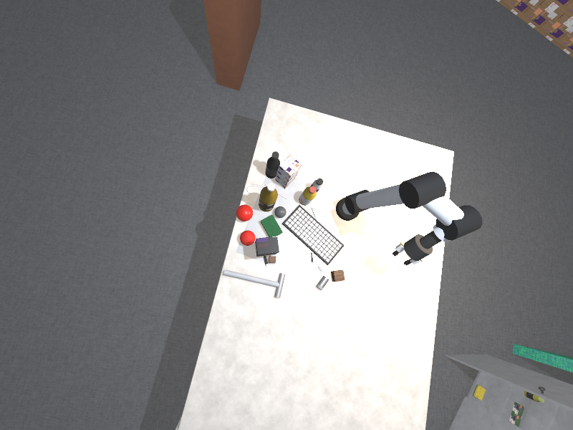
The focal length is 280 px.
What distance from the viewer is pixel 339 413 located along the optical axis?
1252mm

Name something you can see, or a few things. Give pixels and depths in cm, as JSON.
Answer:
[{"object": "hammer", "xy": [259, 280], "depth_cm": 129.1}, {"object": "sponge", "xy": [271, 226], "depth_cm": 133.7}, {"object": "keyboard", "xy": [313, 234], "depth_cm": 137.5}, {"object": "box", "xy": [287, 171], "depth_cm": 122.2}]

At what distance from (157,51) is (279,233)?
80.33 inches

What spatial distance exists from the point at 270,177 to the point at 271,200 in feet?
0.817

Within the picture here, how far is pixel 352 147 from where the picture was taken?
1.513 m

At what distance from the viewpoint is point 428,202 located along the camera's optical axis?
83.9 cm

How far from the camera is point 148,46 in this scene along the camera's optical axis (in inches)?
91.64

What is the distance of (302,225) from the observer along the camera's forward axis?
1376mm

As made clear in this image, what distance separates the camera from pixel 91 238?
1.988m

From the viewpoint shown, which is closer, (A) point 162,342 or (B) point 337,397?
(B) point 337,397

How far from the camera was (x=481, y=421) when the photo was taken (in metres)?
1.911

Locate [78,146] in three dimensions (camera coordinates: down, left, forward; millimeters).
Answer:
(-511, 1553, 2097)

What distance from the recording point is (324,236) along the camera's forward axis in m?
1.381

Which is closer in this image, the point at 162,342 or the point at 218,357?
the point at 218,357

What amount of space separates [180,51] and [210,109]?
57.5 cm

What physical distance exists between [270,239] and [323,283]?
0.349 m

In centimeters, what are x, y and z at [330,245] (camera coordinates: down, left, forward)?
(14.9, -21.6, 137.6)

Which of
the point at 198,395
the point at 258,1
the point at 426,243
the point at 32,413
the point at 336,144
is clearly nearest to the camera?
the point at 426,243
